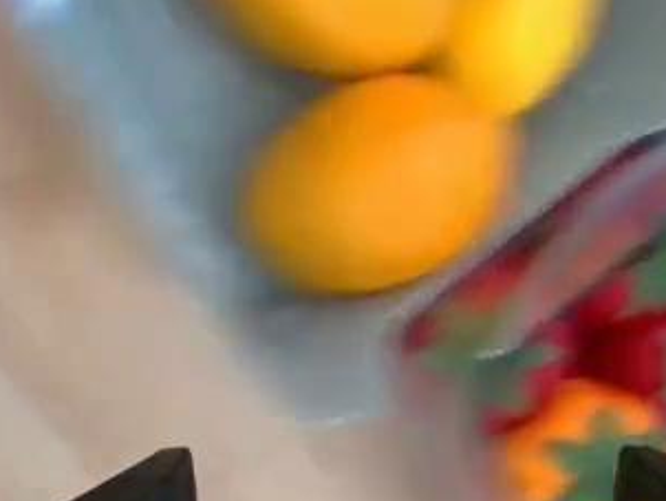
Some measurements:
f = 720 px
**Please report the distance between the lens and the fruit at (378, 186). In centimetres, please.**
I'd estimate 20.4 centimetres.

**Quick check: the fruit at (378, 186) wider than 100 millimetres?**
no

